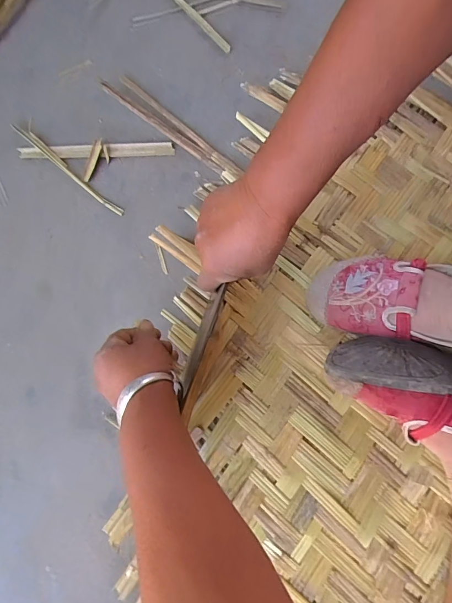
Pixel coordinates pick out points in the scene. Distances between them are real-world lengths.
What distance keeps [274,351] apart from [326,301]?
8.4 centimetres

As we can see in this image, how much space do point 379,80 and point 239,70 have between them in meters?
0.38

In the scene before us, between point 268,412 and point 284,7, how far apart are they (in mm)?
592

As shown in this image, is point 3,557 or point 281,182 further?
point 3,557

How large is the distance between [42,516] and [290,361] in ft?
1.05

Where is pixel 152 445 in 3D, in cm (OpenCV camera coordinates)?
(-4.9, 9.7, 25.4)

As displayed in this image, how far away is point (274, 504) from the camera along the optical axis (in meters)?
0.40

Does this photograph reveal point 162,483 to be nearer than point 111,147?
Yes

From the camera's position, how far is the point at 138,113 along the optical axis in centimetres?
50.6

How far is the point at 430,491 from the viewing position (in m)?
0.40

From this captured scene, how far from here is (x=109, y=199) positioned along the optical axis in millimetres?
493

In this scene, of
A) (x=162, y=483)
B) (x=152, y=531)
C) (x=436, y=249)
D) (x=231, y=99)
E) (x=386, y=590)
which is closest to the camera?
(x=152, y=531)

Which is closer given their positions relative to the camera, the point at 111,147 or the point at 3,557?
the point at 3,557

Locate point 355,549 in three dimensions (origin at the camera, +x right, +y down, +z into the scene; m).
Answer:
(0.134, 0.257, 0.390)

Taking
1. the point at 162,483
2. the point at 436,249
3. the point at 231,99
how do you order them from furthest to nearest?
the point at 231,99, the point at 436,249, the point at 162,483

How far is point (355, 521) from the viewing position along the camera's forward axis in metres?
0.40

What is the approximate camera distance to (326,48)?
23.9cm

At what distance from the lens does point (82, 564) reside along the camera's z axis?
0.40m

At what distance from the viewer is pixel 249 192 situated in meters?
0.29

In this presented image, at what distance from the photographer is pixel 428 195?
0.48 metres

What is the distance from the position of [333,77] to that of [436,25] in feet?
0.19

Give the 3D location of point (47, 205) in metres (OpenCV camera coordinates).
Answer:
(-0.235, -0.126, 0.493)

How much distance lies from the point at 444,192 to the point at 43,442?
570mm
